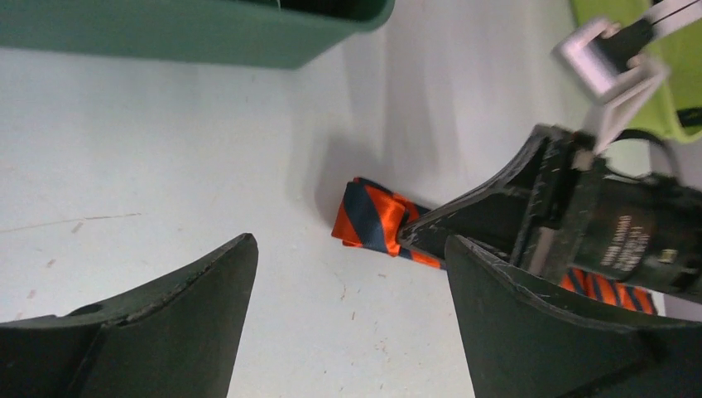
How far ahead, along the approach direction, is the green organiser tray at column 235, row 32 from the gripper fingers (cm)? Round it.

Approx. 8 centimetres

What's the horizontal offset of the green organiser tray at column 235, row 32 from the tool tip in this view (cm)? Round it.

5 centimetres to the left

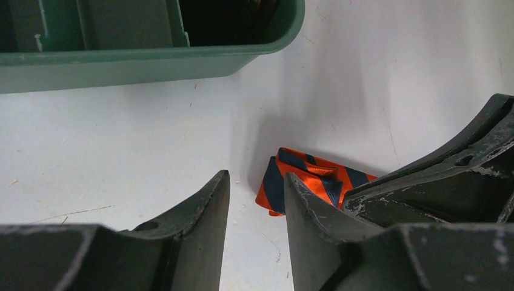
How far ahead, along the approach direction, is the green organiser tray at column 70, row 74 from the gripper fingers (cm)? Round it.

Approx. 3 centimetres

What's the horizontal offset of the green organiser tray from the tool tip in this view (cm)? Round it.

9 centimetres to the left

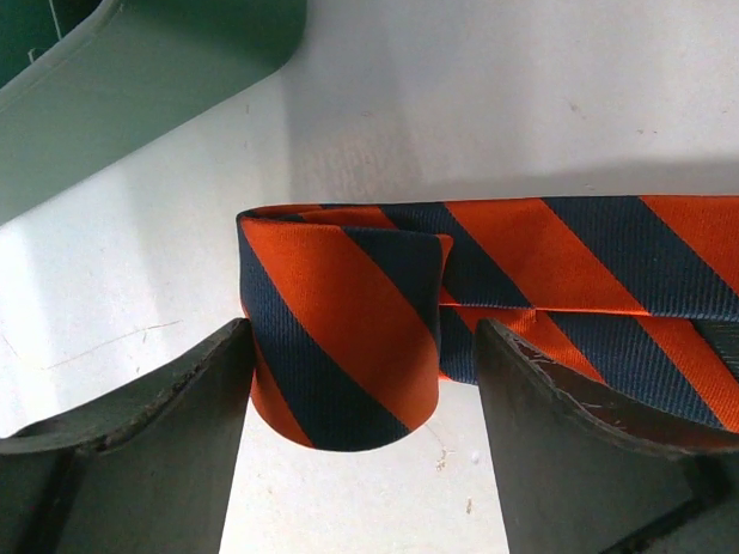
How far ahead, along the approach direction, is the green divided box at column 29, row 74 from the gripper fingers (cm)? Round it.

Approx. 5 centimetres

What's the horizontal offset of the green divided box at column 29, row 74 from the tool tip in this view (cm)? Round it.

10 centimetres to the left

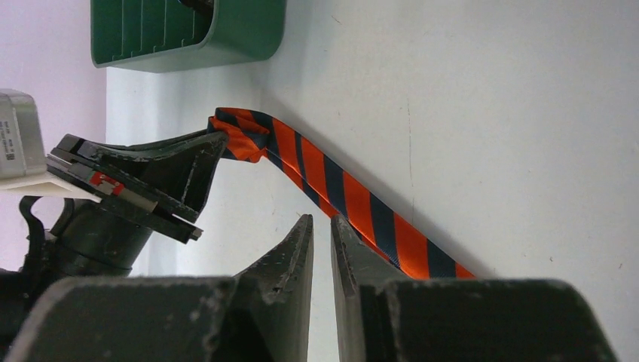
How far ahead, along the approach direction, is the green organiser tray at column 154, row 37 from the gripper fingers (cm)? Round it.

Approx. 30 centimetres

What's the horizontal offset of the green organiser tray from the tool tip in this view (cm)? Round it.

20 centimetres to the left

